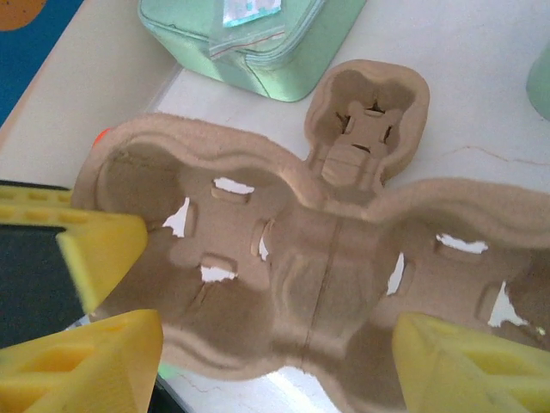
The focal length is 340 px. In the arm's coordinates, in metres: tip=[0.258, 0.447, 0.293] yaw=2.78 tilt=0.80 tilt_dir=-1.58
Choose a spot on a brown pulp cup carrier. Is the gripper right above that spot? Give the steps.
Brown pulp cup carrier: pixel (318, 267)
Spot straight below the gripper: (308, 321)
Gap right in the picture ≈ 0.006 m
Gap up in the picture ≈ 0.019 m
Picture right, in the arm's axes = (cos(yaw), sin(yaw)) = (cos(2.78), sin(2.78)) = (-0.935, 0.354)
Picture up, in the arm's axes = (-sin(yaw), cos(yaw)) = (-0.354, -0.935)
Move = gap right × picture right + gap up × picture up = 0.006 × (-0.935, 0.354) + 0.019 × (-0.354, -0.935) = (-0.012, -0.016) m
Goal = tip + move = (0.258, 0.447) + (-0.012, -0.016) = (0.246, 0.431) m
Length of the move = √((-0.012)² + (-0.016)²) = 0.02000 m
Lined up (within 0.02 m)? 0.02000 ≥ 0.02, so no
